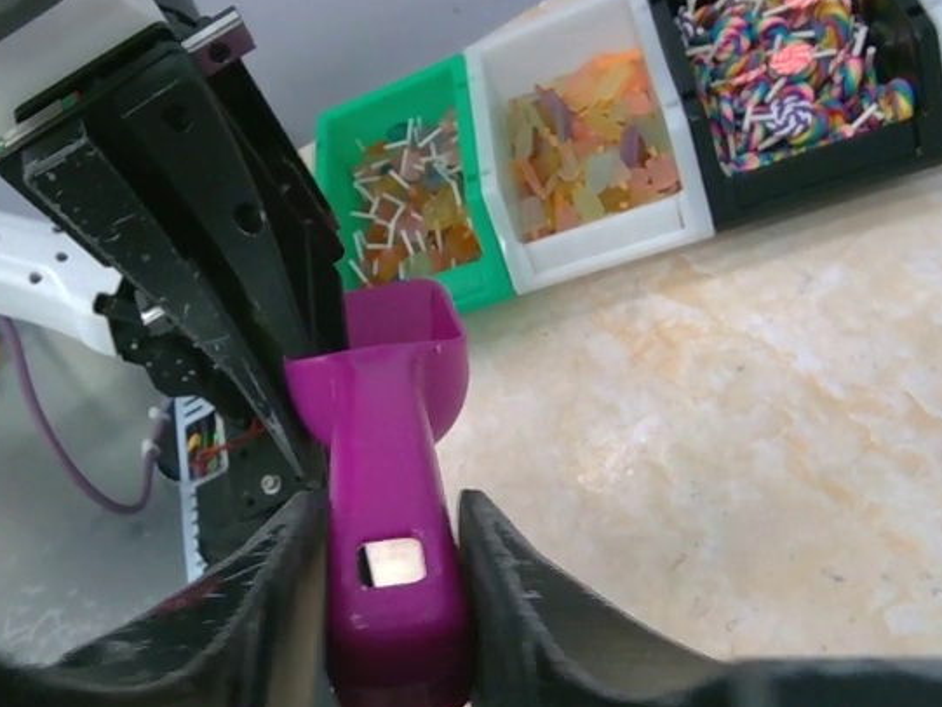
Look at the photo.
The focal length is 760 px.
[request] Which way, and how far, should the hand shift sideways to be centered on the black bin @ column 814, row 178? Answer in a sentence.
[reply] That's 8.9 inches to the right.
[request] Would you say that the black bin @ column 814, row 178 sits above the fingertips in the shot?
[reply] Yes.
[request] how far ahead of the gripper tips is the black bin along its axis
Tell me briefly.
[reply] Approximately 10.9 inches.
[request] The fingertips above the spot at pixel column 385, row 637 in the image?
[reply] Yes.
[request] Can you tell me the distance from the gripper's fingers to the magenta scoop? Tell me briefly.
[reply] 1.1 inches away.
